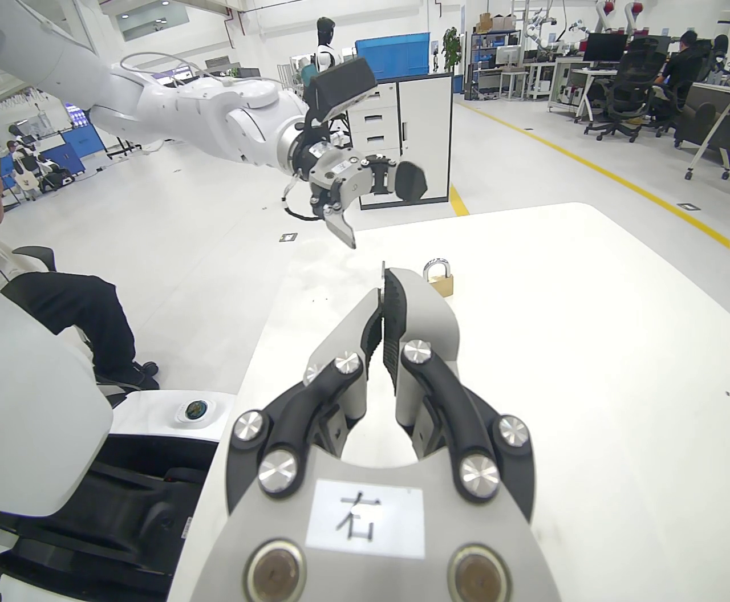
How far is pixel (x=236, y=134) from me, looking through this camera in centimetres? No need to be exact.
Roughly 35 cm.
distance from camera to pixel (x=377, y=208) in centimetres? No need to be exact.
Roughly 221 cm.
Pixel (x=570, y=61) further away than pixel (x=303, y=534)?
Yes.
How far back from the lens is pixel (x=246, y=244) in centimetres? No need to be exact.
Roughly 193 cm.
